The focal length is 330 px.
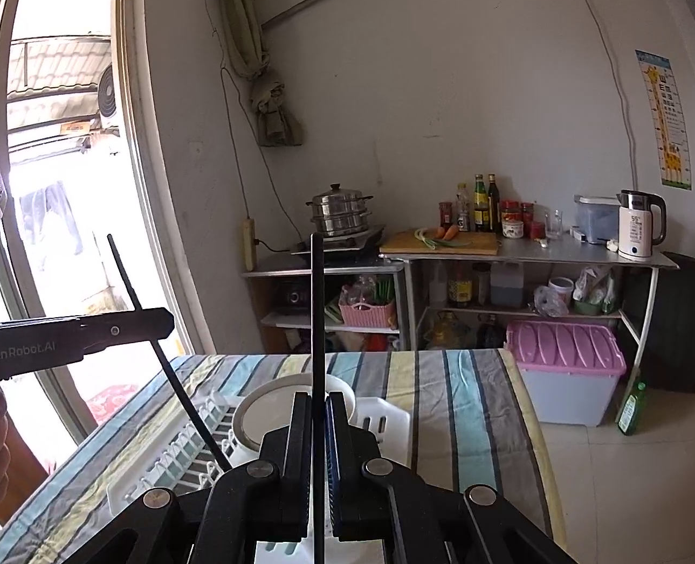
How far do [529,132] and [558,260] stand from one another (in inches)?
26.27

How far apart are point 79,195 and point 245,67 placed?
1941mm

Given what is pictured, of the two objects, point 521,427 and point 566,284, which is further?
point 566,284

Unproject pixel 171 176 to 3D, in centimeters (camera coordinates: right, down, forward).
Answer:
(-66.9, -43.3, 112.2)

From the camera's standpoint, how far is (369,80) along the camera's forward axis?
1.43 m

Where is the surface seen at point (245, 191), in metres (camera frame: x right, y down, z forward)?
(-0.471, -0.435, 1.474)

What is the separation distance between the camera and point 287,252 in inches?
64.72

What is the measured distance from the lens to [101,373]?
6.986 ft

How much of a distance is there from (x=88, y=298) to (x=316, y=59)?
3.08 meters

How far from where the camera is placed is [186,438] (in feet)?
1.38

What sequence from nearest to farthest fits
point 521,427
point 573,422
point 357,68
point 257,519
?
point 257,519, point 521,427, point 573,422, point 357,68

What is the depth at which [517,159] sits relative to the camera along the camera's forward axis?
1.30 m

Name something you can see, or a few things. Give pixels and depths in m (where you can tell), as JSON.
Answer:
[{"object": "striped cloth", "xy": [467, 415], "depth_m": 0.421}, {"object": "glass door", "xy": [62, 174]}, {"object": "plate", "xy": [262, 407], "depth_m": 0.396}, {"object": "dish rack", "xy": [383, 420], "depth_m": 0.430}]

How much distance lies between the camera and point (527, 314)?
132.6cm

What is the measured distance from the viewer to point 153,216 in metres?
1.14

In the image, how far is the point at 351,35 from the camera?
53.63 inches

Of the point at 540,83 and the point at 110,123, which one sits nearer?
the point at 540,83

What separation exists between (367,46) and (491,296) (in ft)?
4.44
